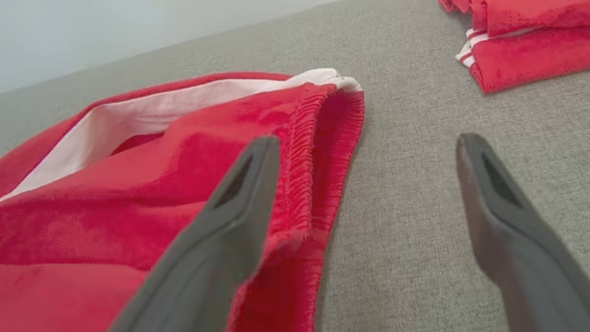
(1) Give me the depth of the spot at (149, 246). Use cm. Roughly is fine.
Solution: 21 centimetres.
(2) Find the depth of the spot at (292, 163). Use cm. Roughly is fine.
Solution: 20 centimetres.
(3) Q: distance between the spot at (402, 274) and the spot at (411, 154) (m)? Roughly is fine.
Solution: 0.06 metres.
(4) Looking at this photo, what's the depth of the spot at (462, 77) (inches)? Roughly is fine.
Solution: 9 inches.
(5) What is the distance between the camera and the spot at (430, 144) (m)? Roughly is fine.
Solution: 0.22 metres.
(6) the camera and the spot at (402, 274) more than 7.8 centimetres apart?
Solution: Yes.
